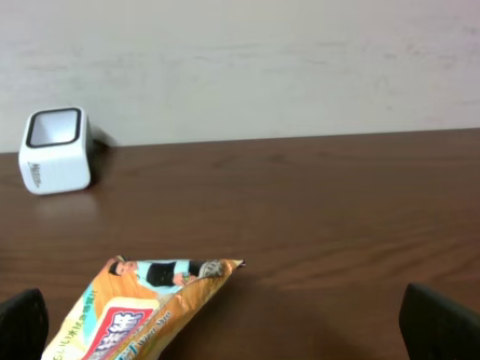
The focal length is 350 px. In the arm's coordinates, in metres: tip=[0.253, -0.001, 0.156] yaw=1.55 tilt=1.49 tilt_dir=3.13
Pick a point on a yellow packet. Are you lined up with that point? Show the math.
Yellow packet: at (146, 295)
Where the gripper would land if it went straight down: below the image
Offset right in the image: about -0.060 m
Offset up in the image: about 0.118 m
Image right, in the arm's axes = (cos(yaw), sin(yaw)) = (cos(1.55), sin(1.55)) = (0.021, 1.000)
Image up, in the arm's axes = (-sin(yaw), cos(yaw)) = (-1.000, 0.021)
Move = offset right * image right + offset up * image up = -0.060 * (0.021, 1.000) + 0.118 * (-1.000, 0.021) = (-0.119, -0.058) m
Target = tip + move = (0.253, -0.001) + (-0.119, -0.058) = (0.134, -0.059) m
Length of the move = sqrt((-0.119)^2 + (-0.058)^2) = 0.132 m
Lined up (within 0.02 m)? 0.132 >= 0.02, so no
